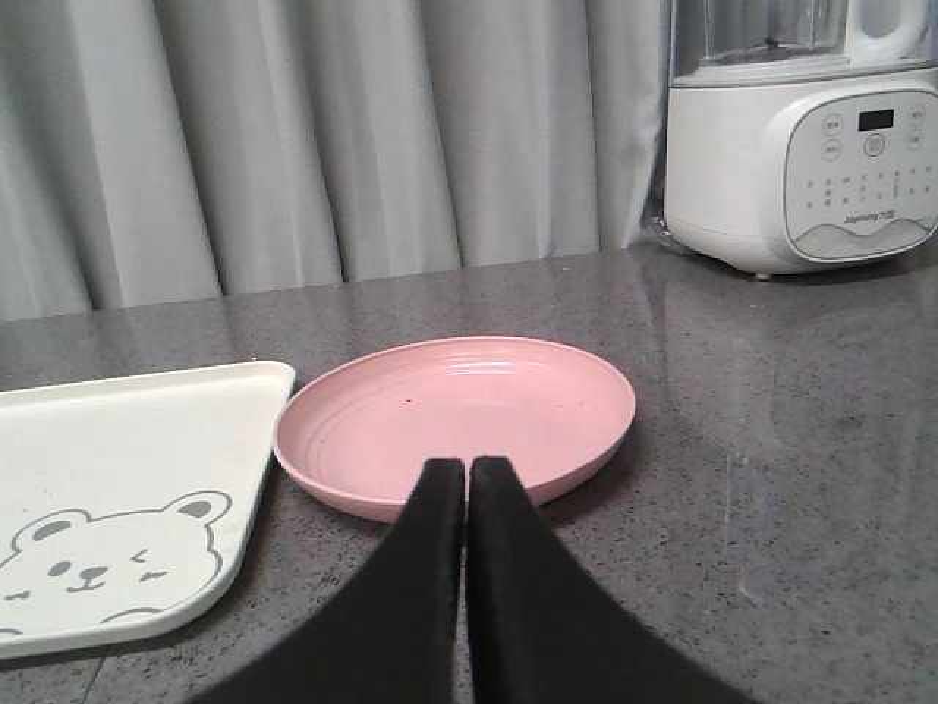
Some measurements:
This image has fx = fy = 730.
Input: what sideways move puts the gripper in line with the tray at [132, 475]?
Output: Left: 18.7 cm
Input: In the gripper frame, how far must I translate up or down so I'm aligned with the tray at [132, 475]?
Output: Down: 15.2 cm
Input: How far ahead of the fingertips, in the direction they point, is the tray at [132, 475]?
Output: 25.5 cm
